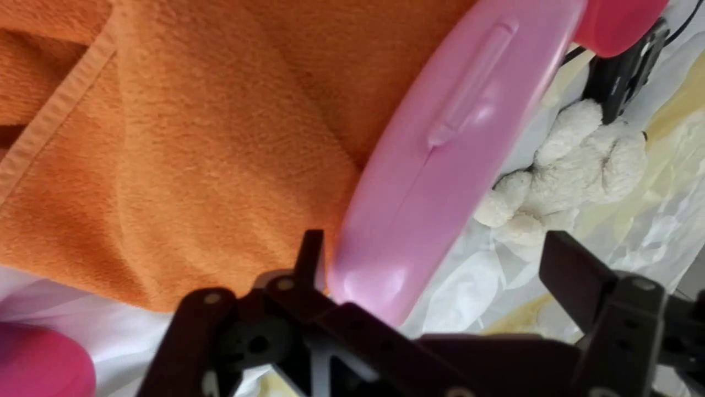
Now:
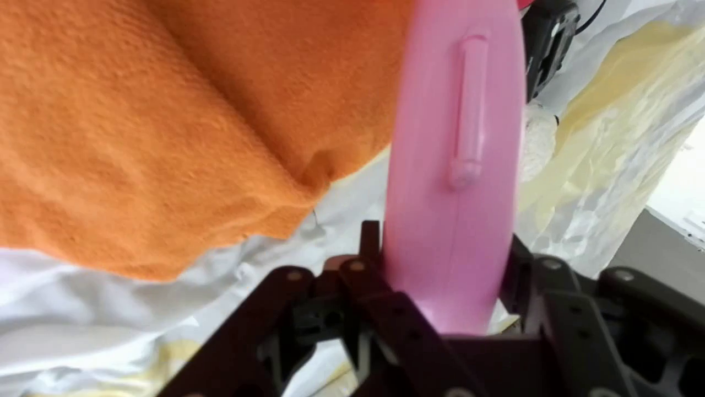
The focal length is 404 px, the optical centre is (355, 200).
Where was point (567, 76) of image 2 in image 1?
[651, 87]
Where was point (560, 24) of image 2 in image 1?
[650, 42]
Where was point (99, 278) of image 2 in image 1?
hidden
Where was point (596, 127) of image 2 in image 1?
[680, 133]
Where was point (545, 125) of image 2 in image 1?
[634, 144]
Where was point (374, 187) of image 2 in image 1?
hidden
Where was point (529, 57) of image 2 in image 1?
[615, 78]
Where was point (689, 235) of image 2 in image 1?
out of view
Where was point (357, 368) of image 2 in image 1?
on the gripper
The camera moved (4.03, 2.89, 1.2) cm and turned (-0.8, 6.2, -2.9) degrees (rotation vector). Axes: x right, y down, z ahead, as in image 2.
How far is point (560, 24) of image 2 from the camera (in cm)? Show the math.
Same point in image 1: (650, 42)
Lens distortion: small
Corrected for the turn = (650, 42) rotated by (0.8, -6.2, 2.9) degrees = (596, 60)
Shift in x = 596 - 560 = 36 px
Pixels from centre = 596 - 355 = 241 px
Depth = (focal length · move right - pixels from centre · move ahead) / shift = (404 · 4.03 - 241 · 1.2) / 36 = (1628.12 - 289.2) / 36 = 1338.92 / 36 = 37.2 cm
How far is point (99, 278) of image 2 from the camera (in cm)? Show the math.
Same point in image 1: hidden, so can't triangulate
Depth by eye ≈ 30.9 cm
